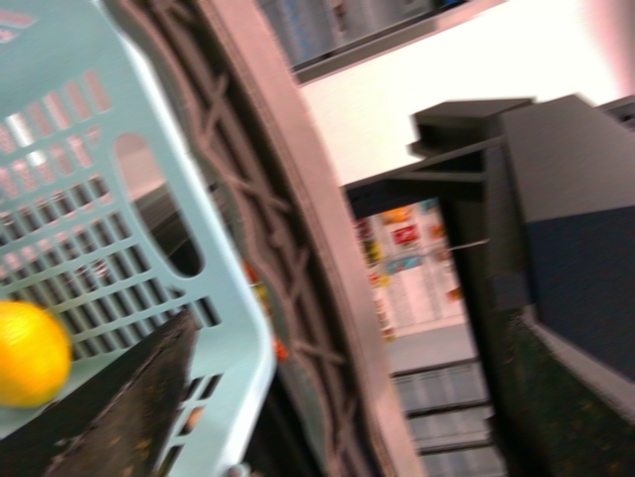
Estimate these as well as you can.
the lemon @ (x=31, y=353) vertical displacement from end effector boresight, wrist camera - Down 12.6 cm.
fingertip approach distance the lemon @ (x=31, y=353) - 11.3 cm.
